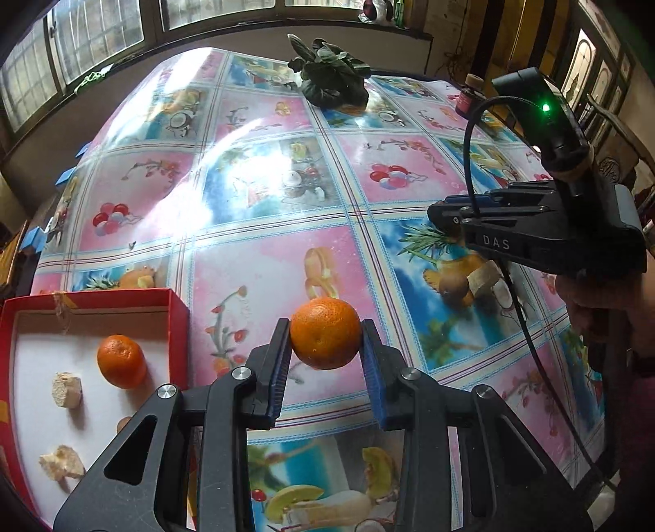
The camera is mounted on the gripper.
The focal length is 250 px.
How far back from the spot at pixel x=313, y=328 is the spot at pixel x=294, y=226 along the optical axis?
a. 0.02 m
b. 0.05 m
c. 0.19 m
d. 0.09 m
d
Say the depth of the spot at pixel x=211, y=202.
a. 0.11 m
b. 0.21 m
b
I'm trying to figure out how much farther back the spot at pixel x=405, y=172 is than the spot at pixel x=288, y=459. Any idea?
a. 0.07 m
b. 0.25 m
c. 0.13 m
c
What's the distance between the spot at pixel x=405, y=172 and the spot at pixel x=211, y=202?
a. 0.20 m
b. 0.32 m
a
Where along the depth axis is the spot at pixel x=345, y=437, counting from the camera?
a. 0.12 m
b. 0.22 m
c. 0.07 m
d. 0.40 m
a
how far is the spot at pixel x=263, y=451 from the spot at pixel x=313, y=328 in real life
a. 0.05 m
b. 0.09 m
b
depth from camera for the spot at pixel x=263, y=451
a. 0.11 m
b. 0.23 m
a
